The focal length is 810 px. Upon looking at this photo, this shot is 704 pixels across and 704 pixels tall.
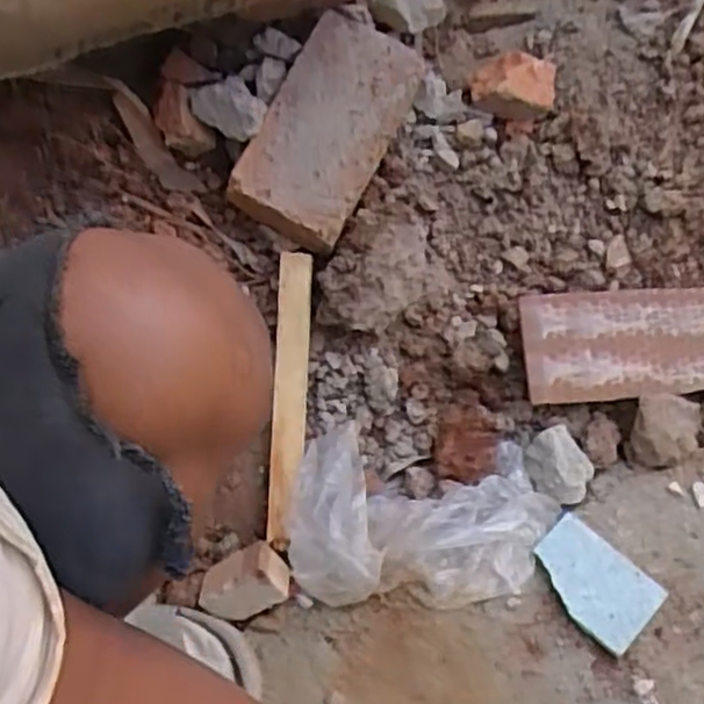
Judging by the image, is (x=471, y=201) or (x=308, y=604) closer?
(x=308, y=604)

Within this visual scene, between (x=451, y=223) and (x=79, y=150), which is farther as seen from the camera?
(x=451, y=223)

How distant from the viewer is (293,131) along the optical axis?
0.682 metres

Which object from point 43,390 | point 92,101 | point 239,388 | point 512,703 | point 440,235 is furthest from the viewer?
point 440,235

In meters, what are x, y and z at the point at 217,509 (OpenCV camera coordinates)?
(-0.113, 0.133, 0.694)

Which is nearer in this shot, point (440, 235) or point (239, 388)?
point (239, 388)

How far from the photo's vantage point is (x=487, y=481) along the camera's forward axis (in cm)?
68.3

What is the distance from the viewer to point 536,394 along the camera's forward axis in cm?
71.8

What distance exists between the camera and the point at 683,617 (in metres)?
0.638

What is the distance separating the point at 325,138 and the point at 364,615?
1.286 ft

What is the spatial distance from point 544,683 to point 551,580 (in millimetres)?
78

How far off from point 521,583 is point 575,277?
29.4 centimetres

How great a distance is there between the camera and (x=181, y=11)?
56.4 centimetres

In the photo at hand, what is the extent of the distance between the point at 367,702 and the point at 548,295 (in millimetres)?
376

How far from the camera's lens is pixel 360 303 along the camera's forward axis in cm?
68.7

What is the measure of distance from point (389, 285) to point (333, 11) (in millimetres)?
253

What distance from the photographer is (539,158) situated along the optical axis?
767mm

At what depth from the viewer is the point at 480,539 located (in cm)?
64.7

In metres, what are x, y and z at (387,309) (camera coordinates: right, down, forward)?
(0.032, -0.038, 0.712)

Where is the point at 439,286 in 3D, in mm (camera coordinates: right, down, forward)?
(82, -61, 740)

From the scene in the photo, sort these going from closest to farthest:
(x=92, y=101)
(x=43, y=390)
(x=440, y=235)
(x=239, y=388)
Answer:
(x=43, y=390)
(x=239, y=388)
(x=92, y=101)
(x=440, y=235)

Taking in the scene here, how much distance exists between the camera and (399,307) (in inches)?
28.56

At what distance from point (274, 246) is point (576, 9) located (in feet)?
1.297
